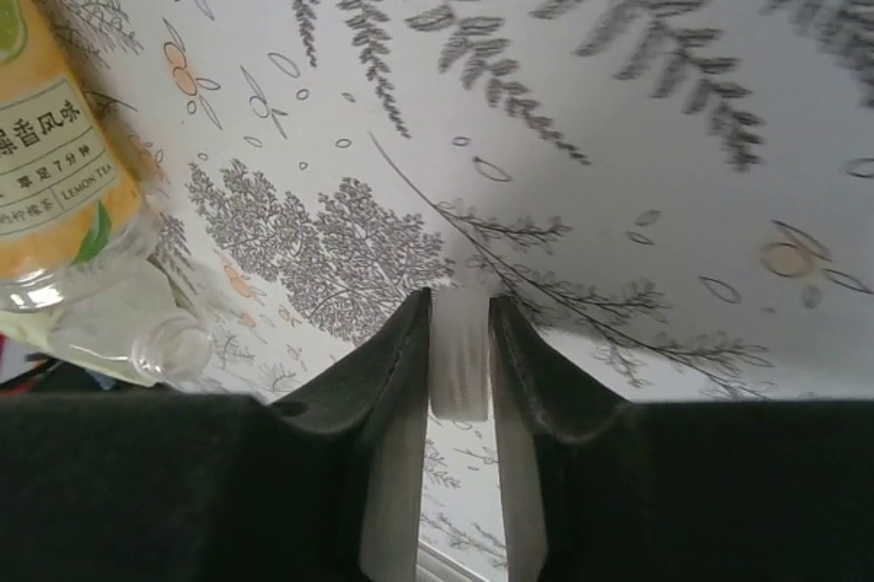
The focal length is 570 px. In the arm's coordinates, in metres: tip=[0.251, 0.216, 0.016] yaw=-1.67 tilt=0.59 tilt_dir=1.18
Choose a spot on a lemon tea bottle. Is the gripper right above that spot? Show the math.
Lemon tea bottle: pixel (44, 132)
Where the gripper would land: (460, 304)
Error right in the picture ≈ -0.138 m
Error up in the picture ≈ 0.020 m
Picture right, in the arm's axes = (cos(yaw), sin(yaw)) = (cos(-1.67), sin(-1.67)) = (-0.099, -0.995)
Picture up, in the arm's axes = (-sin(yaw), cos(yaw)) = (0.995, -0.099)
Move = error right * picture right + error up * picture up = -0.138 * (-0.099, -0.995) + 0.020 * (0.995, -0.099) = (0.034, 0.135) m
Target = tip + move = (0.251, 0.216) + (0.034, 0.135) = (0.285, 0.351) m
Distance to move = sqrt(0.034^2 + 0.135^2) = 0.139 m
Lined up (within 0.02 m)? 0.139 >= 0.02, so no
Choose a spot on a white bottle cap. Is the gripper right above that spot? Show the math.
White bottle cap: pixel (462, 353)
Where the gripper would land: (460, 304)
Error right in the picture ≈ 0.005 m
Error up in the picture ≈ -0.009 m
Picture right, in the arm's axes = (cos(yaw), sin(yaw)) = (cos(-1.67), sin(-1.67)) = (-0.099, -0.995)
Picture up, in the arm's axes = (-sin(yaw), cos(yaw)) = (0.995, -0.099)
Move = error right * picture right + error up * picture up = 0.005 * (-0.099, -0.995) + (-0.009) * (0.995, -0.099) = (-0.009, -0.004) m
Target = tip + move = (0.251, 0.216) + (-0.009, -0.004) = (0.242, 0.212) m
Distance to move = sqrt((-0.009)^2 + (-0.004)^2) = 0.010 m
Lined up (within 0.02 m)? 0.010 < 0.02, so yes
